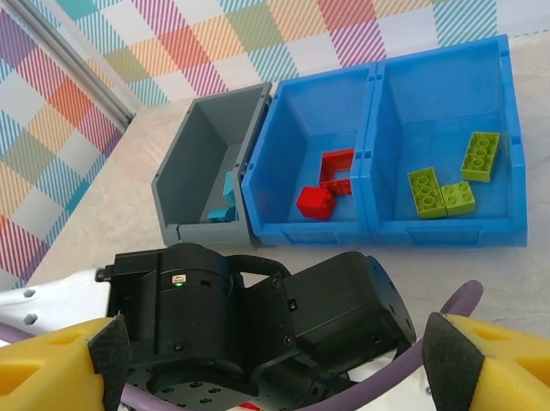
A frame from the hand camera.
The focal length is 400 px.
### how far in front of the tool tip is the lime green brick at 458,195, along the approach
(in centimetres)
34.2 cm

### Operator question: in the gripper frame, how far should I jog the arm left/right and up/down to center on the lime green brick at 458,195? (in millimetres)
right 218 mm and down 140 mm

